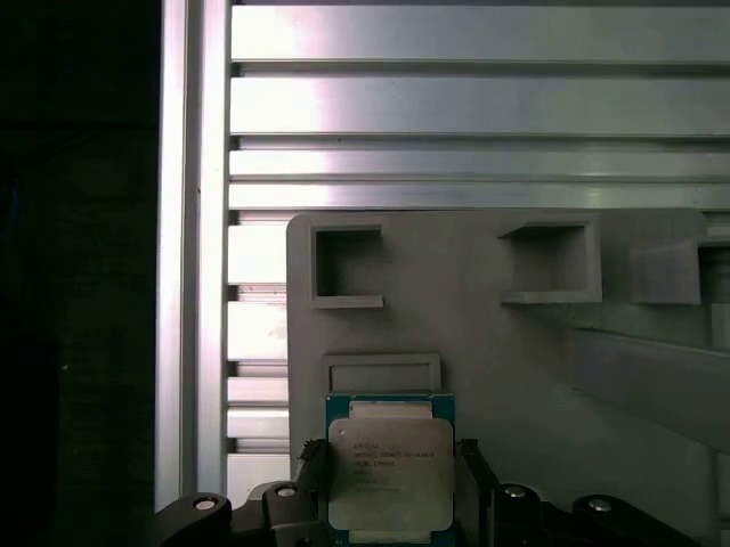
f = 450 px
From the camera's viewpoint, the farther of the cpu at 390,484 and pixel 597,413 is pixel 597,413.
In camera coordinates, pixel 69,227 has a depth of 108 cm.
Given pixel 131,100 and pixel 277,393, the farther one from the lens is pixel 131,100.
